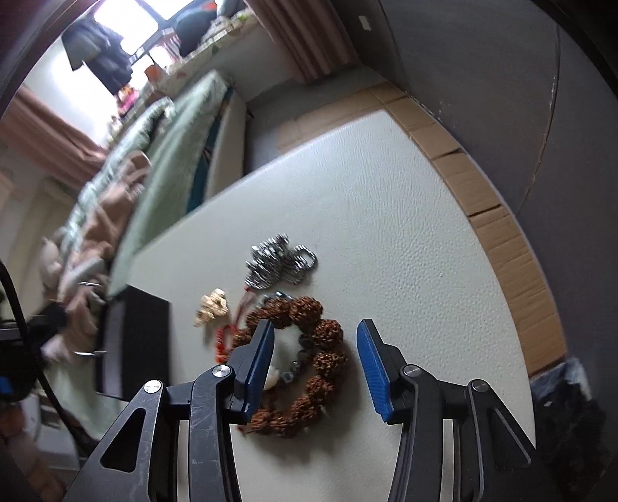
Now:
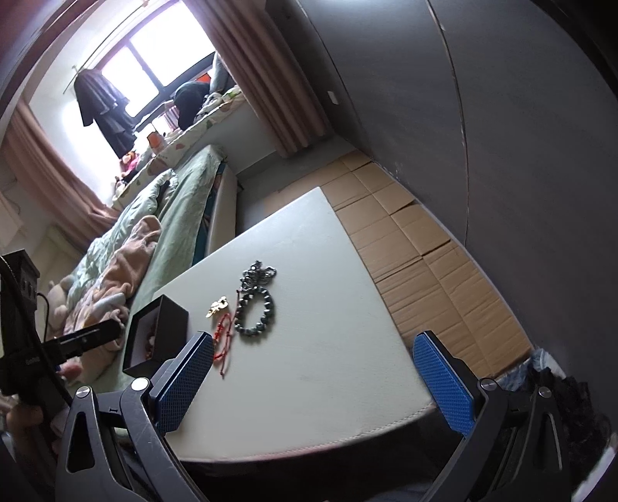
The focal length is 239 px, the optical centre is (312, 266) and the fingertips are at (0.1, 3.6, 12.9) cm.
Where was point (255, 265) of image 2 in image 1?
[276, 244]
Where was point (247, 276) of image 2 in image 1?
[260, 262]
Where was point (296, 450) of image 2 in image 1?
out of view
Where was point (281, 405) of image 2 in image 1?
out of view
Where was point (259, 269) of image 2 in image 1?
[283, 253]
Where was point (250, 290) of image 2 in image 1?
[268, 290]
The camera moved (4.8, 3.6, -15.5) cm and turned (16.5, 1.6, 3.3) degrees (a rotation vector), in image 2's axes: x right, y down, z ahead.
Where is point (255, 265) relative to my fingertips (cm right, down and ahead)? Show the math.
In image 1: (276, 244)
Lens distortion: small
Corrected for the turn = (276, 244) rotated by (-16.5, -1.6, -3.3) degrees = (269, 316)
Disparity in y = 316 − 265 = 51 px
Pixels from centre = 316 − 266 = 50 px
Depth = (focal length × move down − pixels from centre × move ahead) / disparity = (239 × 3.6 − 50 × (-15.5)) / 51 = (860.4 − (-775)) / 51 = 1635.4 / 51 = 32.1 cm
Right of the camera = (x − centre x) × depth / focal length = (255 − 312) × 32.1 / 239 = -7.7 cm
Down from the camera = (y − centre y) × depth / focal length = (265 − 266) × 32.1 / 239 = -0.1 cm
From the fingertips = (right, down, depth) − fingertips = (-7.7, -0.1, 32.1) − (0.1, 3.6, 12.9) = (-7.8, -3.7, 19.2) cm
Would the fingertips close on that exact spot? no
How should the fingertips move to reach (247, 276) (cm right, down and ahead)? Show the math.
In image 1: (260, 262)
Lens distortion: small
Corrected for the turn = (260, 262) rotated by (-16.5, -1.6, -3.3) degrees = (253, 336)
Disparity in y = 336 − 276 = 60 px
Pixels from centre = 336 − 266 = 70 px
Depth = (focal length × move down − pixels from centre × move ahead) / disparity = (239 × 3.6 − 70 × (-15.5)) / 60 = (860.4 − (-1085)) / 60 = 1945.4 / 60 = 32.4 cm
Right of the camera ≈ -9.1 cm
Down from the camera ≈ 1.4 cm
From the fingertips = (right, down, depth) − fingertips = (-9.1, 1.4, 32.4) − (0.1, 3.6, 12.9) = (-9.2, -2.2, 19.5) cm
Would the fingertips close on that exact spot? no
